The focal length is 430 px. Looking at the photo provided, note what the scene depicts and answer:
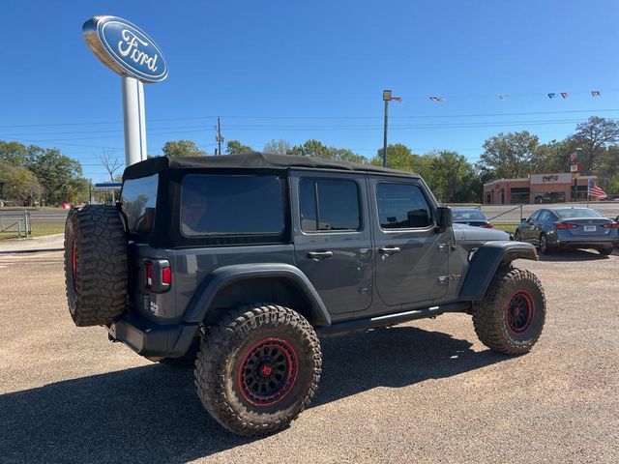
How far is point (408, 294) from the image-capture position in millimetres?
3918

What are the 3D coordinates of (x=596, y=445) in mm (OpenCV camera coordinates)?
(1864, 1387, 2787)

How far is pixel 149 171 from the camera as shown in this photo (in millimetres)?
3287

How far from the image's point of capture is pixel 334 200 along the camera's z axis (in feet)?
11.7

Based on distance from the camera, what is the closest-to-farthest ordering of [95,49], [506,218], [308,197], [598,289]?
[308,197] → [598,289] → [95,49] → [506,218]

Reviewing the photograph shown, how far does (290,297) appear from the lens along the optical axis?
342 cm

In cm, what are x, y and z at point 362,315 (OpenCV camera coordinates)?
(45, 72, 367)

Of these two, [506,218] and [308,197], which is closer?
[308,197]

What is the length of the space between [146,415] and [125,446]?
0.45 meters

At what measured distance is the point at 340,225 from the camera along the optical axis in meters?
3.58

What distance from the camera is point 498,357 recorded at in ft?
14.7

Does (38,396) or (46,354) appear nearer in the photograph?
(38,396)

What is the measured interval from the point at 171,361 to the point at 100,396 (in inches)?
26.0

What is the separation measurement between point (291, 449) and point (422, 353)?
2.28 metres

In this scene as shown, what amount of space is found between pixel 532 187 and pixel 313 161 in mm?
74980

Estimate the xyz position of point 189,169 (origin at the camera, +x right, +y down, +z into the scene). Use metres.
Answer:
(-0.83, -0.43, 2.97)

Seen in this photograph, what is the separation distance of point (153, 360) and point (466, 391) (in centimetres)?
260

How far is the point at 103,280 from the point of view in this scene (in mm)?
2939

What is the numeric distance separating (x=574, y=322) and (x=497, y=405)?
10.0 ft

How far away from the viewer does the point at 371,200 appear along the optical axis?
377 centimetres

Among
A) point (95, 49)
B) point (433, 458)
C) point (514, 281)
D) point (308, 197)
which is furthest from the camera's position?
point (95, 49)

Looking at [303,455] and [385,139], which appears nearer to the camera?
[303,455]

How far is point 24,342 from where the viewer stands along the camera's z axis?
5148 millimetres
